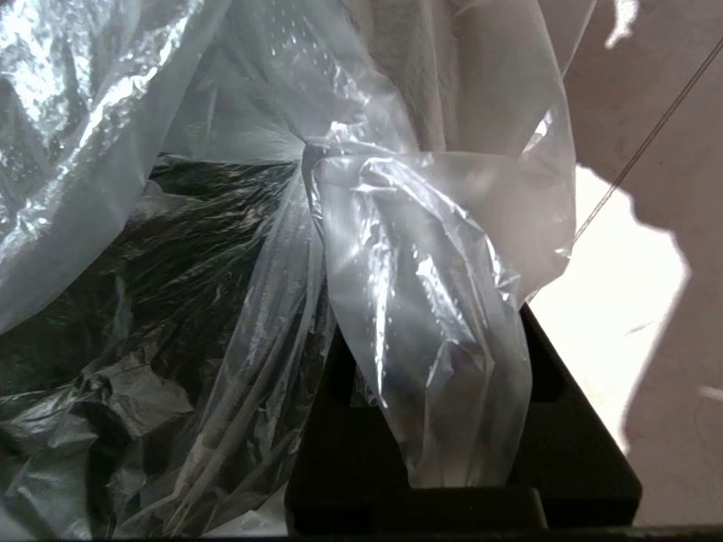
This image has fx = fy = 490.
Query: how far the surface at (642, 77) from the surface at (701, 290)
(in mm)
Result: 139
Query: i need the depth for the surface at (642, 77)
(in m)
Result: 0.263
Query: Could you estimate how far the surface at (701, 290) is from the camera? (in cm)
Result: 29.5
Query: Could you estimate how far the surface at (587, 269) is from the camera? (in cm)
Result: 32.5
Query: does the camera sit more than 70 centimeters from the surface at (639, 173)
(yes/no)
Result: no
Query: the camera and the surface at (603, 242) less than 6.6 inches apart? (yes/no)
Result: no
